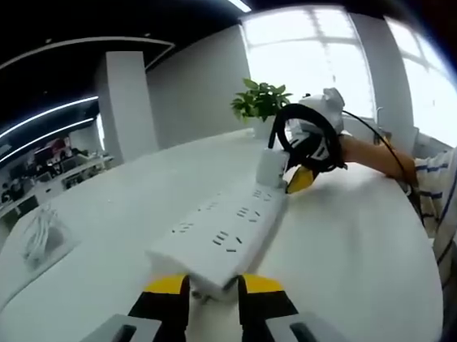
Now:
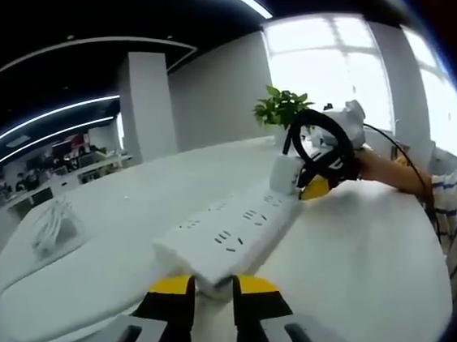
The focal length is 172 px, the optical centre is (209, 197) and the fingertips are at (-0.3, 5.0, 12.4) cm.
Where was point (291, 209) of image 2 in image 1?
[281, 203]
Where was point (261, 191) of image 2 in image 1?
[249, 186]
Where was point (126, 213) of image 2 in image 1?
[110, 215]
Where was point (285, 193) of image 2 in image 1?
[272, 186]
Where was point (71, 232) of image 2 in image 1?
[57, 239]
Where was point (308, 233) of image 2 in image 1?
[298, 227]
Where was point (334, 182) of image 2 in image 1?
[316, 172]
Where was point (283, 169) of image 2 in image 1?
[270, 163]
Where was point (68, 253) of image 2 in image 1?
[57, 261]
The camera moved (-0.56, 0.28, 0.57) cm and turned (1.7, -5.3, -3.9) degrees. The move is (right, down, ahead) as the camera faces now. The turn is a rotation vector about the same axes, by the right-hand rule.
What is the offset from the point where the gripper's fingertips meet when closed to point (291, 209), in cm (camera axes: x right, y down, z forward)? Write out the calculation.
Match in image 1: (281, 203)
Lens distortion: small
Corrected for the turn = (281, 203) rotated by (-1.7, 5.3, 3.9) degrees = (300, 214)
Parallax in x = 300 - 291 = 9 px, too small to triangulate
Depth ≈ 21.1 cm
Right of the camera ≈ 11.0 cm
Down from the camera ≈ 1.7 cm
From the fingertips = (right, down, depth) - fingertips = (11.0, 1.7, 21.1) - (-0.3, 5.0, 12.4) = (11.3, -3.3, 8.7) cm
Between the fingers? no
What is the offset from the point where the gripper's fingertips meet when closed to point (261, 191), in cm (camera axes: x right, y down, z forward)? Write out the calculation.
Match in image 1: (249, 186)
Lens distortion: small
Corrected for the turn = (249, 186) rotated by (-1.7, 5.3, 3.9) degrees = (267, 194)
Parallax in x = 267 - 261 = 6 px, too small to triangulate
Depth ≈ 22.9 cm
Right of the camera ≈ 7.2 cm
Down from the camera ≈ -0.7 cm
From the fingertips = (right, down, depth) - fingertips = (7.2, -0.7, 22.9) - (-0.3, 5.0, 12.4) = (7.5, -5.7, 10.5) cm
Between the fingers? no
